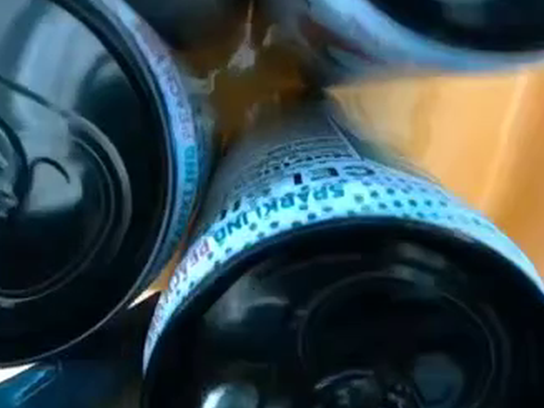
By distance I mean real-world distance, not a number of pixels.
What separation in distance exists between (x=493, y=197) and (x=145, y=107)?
203 mm

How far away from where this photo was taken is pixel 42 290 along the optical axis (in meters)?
0.07

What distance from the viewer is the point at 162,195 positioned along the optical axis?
0.07 metres

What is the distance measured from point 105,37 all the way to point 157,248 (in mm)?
27

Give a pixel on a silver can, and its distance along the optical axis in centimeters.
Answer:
[363, 308], 6.2 centimeters

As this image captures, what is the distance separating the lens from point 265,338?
63 millimetres

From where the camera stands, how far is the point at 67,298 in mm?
73

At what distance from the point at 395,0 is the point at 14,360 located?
0.233 ft

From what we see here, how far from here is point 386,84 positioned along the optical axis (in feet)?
0.74

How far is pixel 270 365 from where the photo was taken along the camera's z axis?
63 millimetres

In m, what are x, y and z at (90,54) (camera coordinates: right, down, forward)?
(-0.022, -0.018, 0.066)

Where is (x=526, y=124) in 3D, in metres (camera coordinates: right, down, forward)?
(0.108, -0.034, 0.231)

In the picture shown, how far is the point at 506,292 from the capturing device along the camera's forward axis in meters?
0.06

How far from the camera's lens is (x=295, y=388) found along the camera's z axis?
0.06 m

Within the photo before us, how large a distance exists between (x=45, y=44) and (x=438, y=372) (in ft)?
0.20
